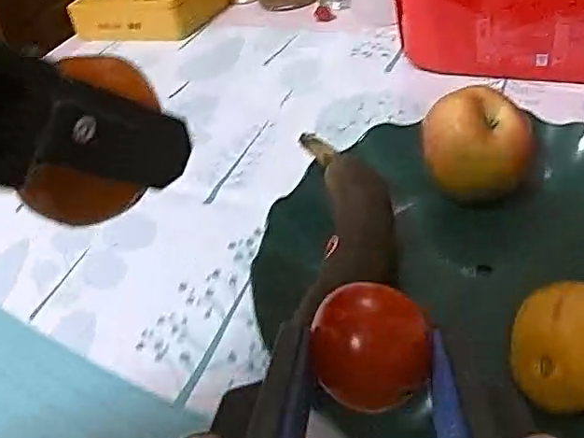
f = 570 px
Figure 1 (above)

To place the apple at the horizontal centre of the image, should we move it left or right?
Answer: Left.
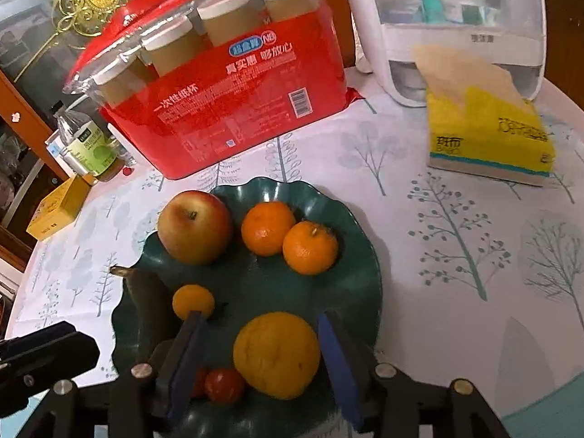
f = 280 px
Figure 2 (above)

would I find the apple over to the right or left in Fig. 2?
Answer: Left.
